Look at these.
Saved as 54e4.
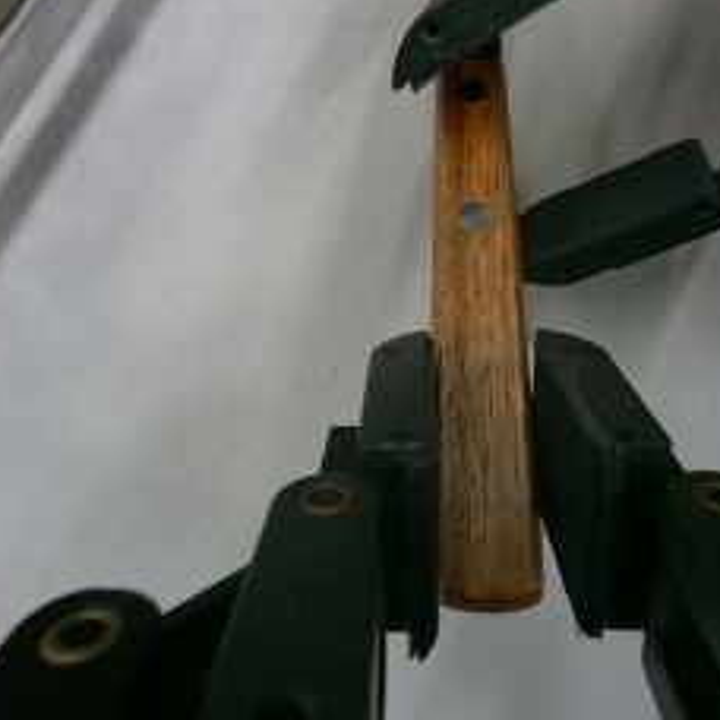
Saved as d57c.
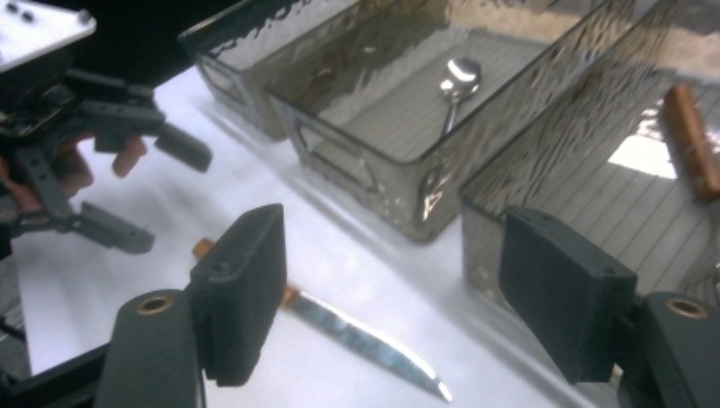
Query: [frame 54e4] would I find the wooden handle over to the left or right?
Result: right
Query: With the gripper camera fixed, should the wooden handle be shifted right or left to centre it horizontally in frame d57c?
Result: left
